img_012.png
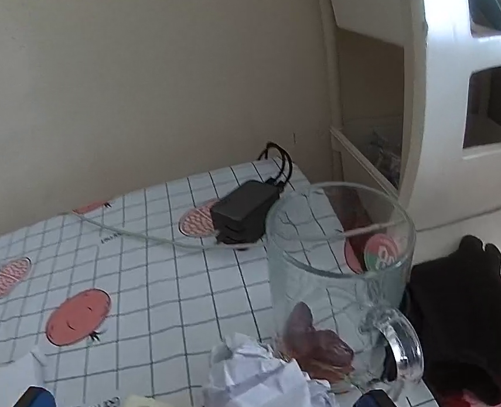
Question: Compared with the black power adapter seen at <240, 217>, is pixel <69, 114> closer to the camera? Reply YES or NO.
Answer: NO

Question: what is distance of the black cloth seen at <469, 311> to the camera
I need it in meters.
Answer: 0.234 metres

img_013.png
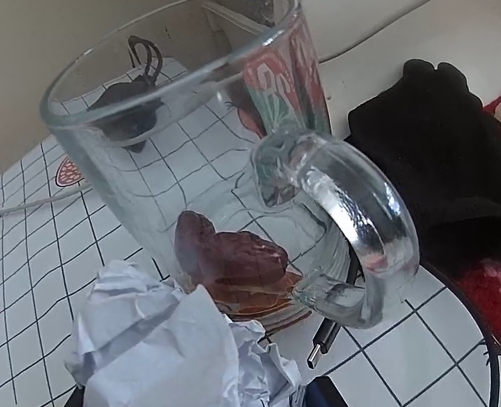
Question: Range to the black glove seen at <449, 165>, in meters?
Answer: 0.165 metres

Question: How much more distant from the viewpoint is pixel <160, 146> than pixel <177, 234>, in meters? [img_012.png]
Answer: 0.143 metres

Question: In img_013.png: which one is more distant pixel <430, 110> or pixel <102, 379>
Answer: Pixel <430, 110>

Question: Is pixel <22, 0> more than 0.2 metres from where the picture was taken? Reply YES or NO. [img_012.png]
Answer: YES

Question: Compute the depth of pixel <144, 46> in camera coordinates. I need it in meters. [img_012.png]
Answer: 0.461 metres

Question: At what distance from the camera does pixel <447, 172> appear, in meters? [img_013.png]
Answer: 0.163 metres

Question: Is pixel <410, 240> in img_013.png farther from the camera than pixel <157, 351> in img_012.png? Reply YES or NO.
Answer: NO

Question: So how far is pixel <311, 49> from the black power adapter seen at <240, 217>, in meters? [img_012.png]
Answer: 0.322 metres

